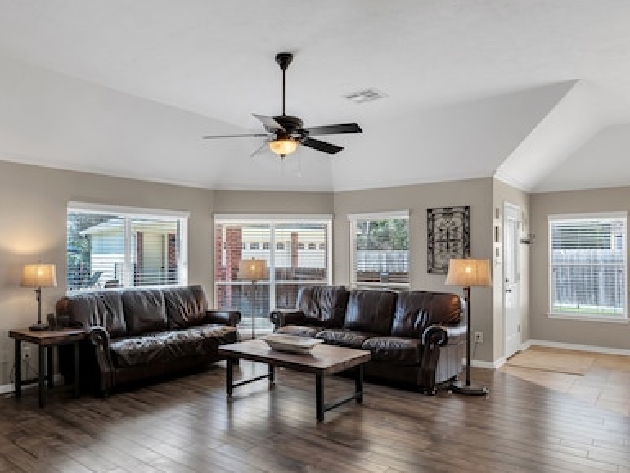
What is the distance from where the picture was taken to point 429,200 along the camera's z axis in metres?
7.03

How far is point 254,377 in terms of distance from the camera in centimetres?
560

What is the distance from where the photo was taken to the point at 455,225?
6.77 metres

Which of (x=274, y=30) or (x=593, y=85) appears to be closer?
(x=274, y=30)

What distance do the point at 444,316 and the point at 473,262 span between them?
78 centimetres

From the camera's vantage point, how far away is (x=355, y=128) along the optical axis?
4.09m

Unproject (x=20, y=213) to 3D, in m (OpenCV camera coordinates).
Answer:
(-3.10, -0.25, 4.87)

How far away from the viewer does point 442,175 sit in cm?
688

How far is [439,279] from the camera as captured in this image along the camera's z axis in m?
6.95

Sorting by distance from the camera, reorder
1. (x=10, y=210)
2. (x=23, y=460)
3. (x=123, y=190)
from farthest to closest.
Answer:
(x=123, y=190) → (x=10, y=210) → (x=23, y=460)

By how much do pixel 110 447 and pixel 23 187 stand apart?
9.81ft

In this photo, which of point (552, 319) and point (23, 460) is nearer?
point (23, 460)

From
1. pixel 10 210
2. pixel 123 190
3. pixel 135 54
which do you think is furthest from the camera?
pixel 123 190

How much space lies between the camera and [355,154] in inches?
282

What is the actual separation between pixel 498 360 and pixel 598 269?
2342 millimetres

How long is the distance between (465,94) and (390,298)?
2451mm

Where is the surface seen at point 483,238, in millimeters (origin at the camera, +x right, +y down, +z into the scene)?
(2018, 30, 6583)

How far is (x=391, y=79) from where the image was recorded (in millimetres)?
4937

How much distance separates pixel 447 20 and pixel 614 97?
3.05 m

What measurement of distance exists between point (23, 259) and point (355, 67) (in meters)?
3.84

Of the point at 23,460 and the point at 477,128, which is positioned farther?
the point at 477,128

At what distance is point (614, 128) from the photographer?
721 centimetres

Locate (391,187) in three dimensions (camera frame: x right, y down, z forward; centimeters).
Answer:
(104, -69, 737)
